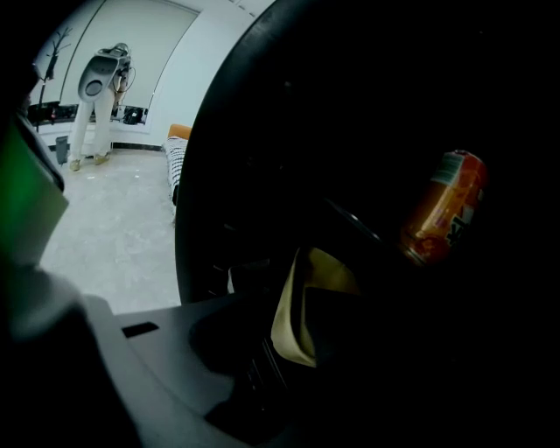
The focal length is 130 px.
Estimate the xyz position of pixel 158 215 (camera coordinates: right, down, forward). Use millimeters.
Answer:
(-827, -53, 694)

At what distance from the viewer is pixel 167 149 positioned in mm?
839

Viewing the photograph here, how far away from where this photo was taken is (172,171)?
554mm

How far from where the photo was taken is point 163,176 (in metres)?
1.074

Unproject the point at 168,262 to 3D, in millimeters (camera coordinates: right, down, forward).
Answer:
(-559, 188, 517)

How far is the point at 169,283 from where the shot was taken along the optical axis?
448 millimetres

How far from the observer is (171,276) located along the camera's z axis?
47.4 cm

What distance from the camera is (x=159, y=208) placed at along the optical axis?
0.739 m

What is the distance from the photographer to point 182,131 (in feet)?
3.716

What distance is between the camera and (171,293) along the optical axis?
0.423 m

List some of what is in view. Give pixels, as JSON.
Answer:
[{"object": "pale yellow container", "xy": [293, 307]}, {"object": "orange drink can", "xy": [441, 210]}]
